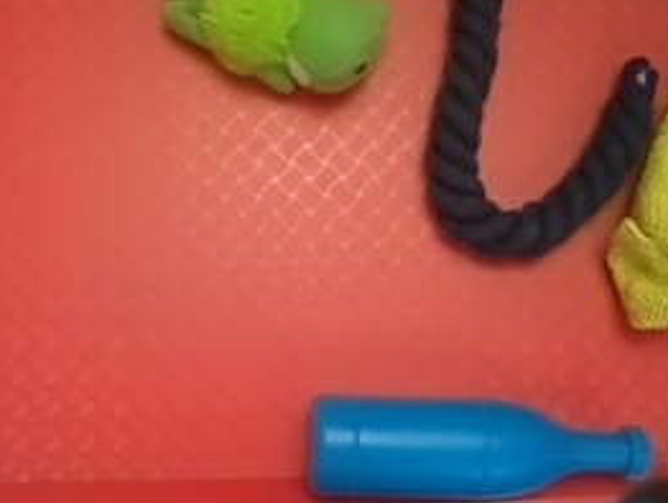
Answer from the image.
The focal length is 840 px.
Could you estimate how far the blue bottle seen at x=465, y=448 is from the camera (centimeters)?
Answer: Somewhere near 26.1 cm.
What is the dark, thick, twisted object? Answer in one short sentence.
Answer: It is a piece of rope.
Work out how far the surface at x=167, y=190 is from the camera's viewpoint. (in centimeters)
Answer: About 29.4 cm from the camera.
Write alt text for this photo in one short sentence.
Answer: A green toy, a dark rope, a yellow cloth and a blue bottle lie on a red textured surface.
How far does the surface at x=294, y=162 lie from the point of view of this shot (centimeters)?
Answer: The camera is 29.8 cm from the surface at x=294, y=162.
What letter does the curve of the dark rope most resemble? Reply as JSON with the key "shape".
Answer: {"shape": "U"}
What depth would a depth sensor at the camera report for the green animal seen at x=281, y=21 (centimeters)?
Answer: 26.6 cm or so.
